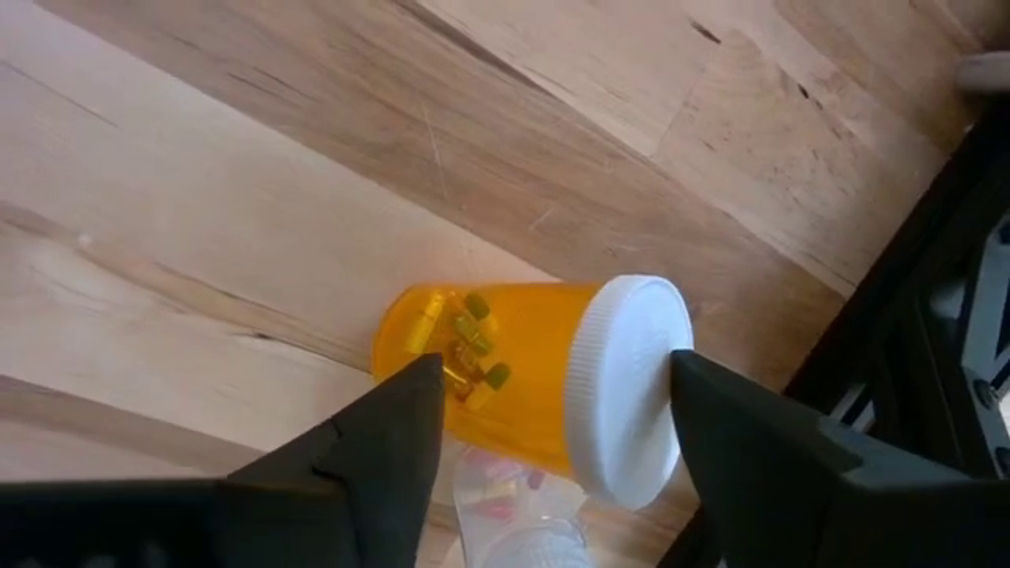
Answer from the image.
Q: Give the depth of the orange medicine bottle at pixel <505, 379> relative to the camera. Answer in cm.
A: 10.3cm.
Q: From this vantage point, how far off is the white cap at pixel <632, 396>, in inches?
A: 3.8in.
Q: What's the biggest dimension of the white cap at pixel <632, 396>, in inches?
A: 1.7in.
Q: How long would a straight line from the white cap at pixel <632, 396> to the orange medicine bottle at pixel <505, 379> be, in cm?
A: 2.5cm.
